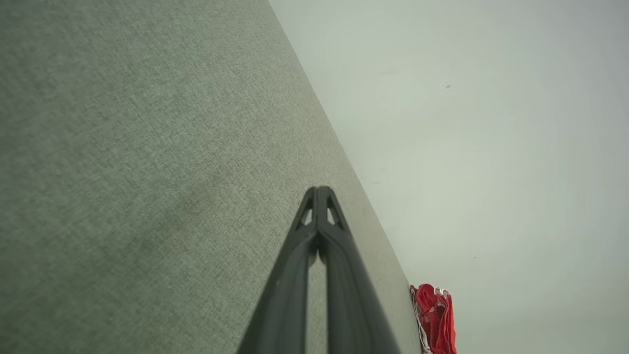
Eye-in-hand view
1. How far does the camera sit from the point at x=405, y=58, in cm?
45 centimetres
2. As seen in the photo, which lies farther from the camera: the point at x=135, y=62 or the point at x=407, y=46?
the point at x=407, y=46
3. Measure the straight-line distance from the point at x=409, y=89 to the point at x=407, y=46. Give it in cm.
8 centimetres
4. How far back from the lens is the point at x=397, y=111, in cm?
49 centimetres
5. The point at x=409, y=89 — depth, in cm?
47 centimetres
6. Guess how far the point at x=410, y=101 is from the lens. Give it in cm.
48 centimetres
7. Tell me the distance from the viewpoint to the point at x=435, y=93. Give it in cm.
48 centimetres
